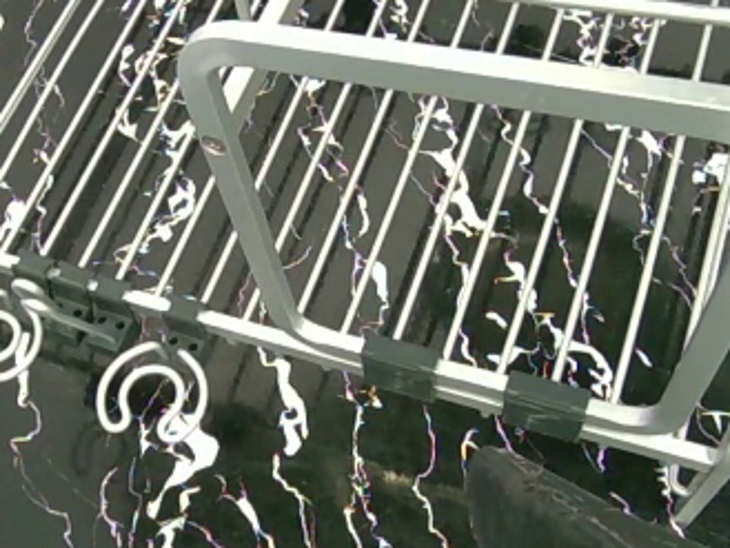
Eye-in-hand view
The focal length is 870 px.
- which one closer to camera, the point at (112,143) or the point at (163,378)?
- The point at (163,378).
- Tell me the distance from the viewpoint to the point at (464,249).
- Approximately 18.3 inches.
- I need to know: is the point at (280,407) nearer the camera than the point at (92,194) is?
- Yes.
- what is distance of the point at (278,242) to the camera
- Approximately 18.7 inches.
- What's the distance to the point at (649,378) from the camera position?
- Approximately 16.6 inches.
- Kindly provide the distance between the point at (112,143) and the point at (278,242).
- Approximately 5.3 inches.
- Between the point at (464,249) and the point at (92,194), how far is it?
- Approximately 8.7 inches.
